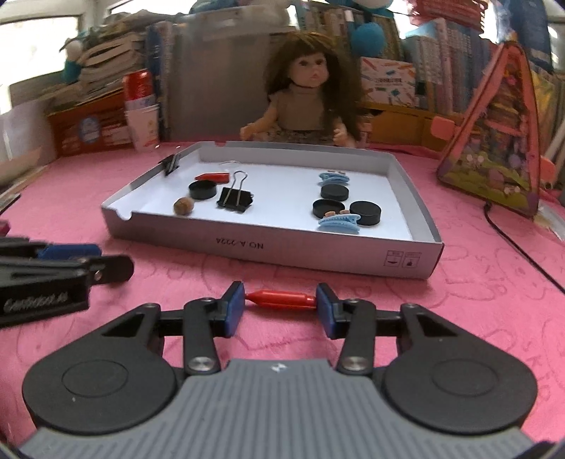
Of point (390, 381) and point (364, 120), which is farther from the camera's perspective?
point (364, 120)

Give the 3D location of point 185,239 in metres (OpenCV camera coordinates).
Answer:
(-0.076, 0.012, 0.205)

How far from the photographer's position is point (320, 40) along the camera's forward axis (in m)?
0.35

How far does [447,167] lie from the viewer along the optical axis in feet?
1.08

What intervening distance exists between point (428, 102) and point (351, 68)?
7.52 inches

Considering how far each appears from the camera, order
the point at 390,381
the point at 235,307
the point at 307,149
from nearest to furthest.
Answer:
the point at 390,381, the point at 235,307, the point at 307,149

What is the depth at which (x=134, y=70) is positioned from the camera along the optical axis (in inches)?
17.95

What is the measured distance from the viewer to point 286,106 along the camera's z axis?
0.43 metres

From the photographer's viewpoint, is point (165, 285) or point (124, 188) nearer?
point (165, 285)

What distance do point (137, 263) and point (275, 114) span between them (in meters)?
0.36

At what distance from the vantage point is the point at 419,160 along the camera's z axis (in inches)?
17.32

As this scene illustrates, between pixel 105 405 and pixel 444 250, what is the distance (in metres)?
0.26

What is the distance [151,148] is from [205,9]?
0.35m

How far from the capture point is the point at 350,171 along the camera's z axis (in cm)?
36.7

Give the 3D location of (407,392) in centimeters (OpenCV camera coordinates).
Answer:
(2.8, 3.6, 4.3)

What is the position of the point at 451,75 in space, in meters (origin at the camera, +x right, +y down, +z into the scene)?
(0.375, -0.327, 0.414)

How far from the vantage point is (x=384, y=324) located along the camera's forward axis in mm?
87

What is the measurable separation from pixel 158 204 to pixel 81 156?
19.74 inches

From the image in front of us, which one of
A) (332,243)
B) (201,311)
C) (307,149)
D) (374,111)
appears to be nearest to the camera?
(201,311)

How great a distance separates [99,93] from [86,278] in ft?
2.00

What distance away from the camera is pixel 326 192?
0.30m

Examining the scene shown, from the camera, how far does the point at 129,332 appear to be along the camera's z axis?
2.88 inches

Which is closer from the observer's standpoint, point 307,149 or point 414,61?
point 307,149
